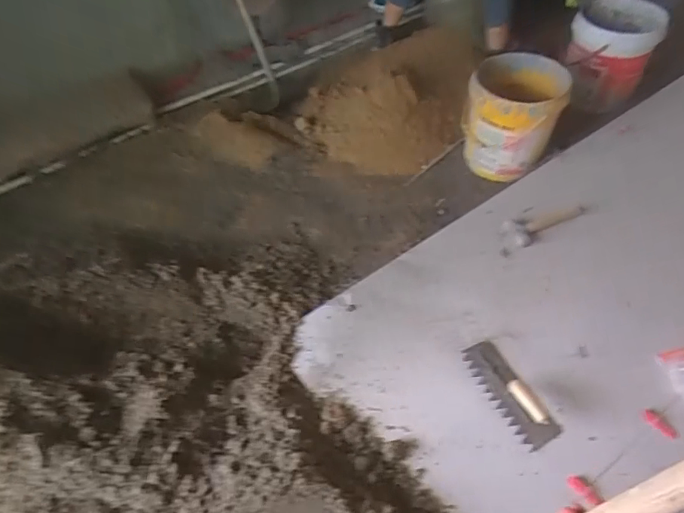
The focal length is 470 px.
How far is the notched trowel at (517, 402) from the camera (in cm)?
117.2
